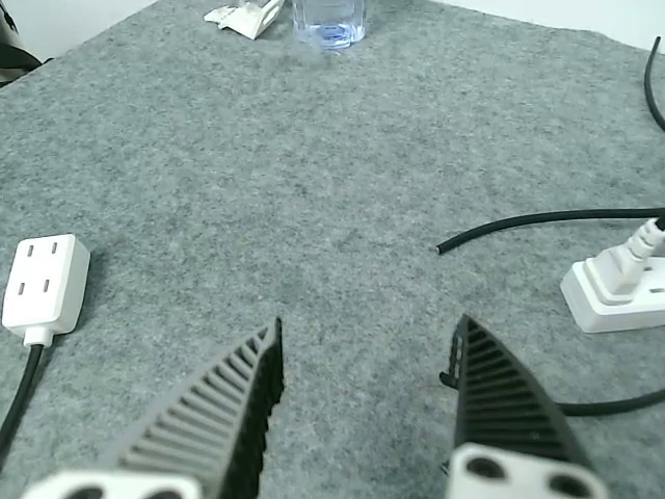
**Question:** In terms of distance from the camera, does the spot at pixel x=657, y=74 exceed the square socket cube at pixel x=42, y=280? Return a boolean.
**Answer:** True

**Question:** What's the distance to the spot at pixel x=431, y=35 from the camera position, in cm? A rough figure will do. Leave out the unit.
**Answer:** 40

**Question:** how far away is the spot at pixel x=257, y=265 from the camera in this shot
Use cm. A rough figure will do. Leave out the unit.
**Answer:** 25

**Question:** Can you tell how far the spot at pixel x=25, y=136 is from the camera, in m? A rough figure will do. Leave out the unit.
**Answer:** 0.33

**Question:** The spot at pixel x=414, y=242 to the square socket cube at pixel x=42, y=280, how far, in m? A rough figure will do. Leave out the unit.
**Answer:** 0.19

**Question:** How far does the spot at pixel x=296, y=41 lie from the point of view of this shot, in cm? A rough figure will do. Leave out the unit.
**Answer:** 40

